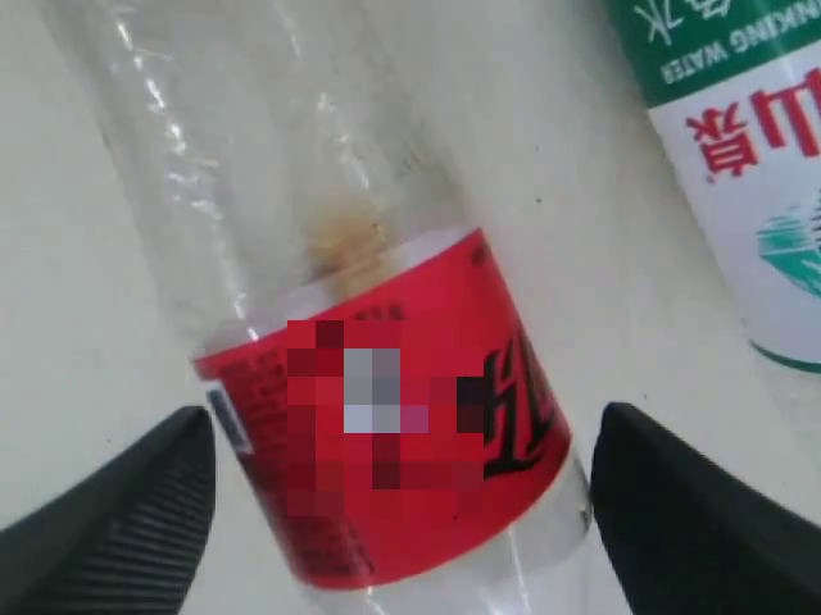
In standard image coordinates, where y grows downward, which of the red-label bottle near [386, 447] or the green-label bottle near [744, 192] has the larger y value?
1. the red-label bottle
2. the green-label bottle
1.
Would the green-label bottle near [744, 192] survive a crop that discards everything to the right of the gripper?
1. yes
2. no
2.
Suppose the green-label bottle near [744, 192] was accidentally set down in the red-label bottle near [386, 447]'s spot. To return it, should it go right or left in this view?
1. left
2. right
2.
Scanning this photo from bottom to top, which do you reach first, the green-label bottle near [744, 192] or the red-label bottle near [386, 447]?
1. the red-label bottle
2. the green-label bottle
1.
